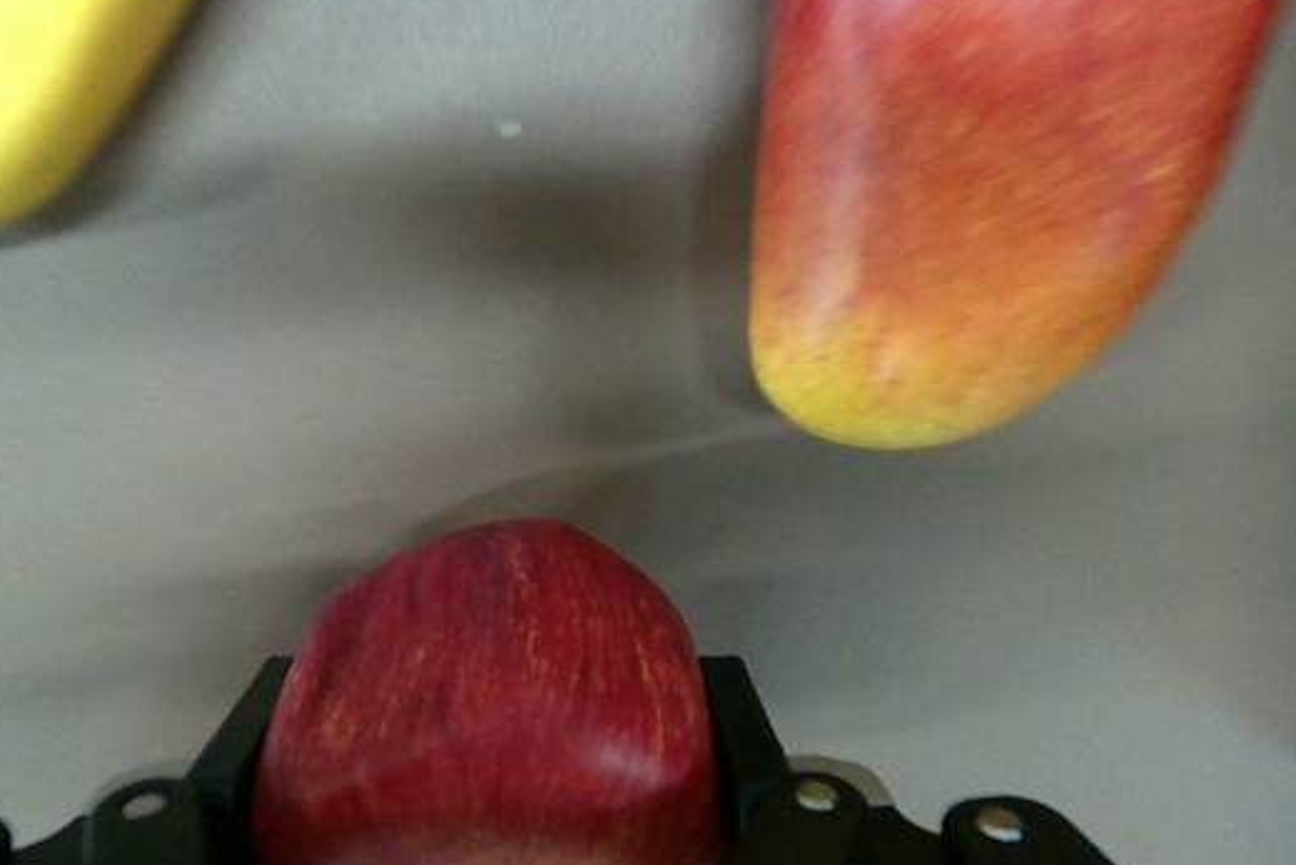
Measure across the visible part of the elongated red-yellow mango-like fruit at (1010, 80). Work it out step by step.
True size ≈ 5.6 cm
Endpoints: (768, 63), (1245, 98)
Size in the image = √((1245 - 768)² + (98 - 63)²) = 478 px
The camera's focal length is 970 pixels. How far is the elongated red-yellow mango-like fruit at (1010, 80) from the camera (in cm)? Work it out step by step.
Distance = focal length · true size / size in the image = 970 · 5.6 / 478 = 11.4 cm
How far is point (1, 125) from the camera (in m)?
0.13
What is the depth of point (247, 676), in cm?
19.3
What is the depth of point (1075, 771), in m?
0.21
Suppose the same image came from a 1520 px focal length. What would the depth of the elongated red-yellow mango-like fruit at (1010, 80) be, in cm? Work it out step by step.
Distance = focal length · true size / size in the image = 1520 · 5.6 / 478 = 17.8 cm
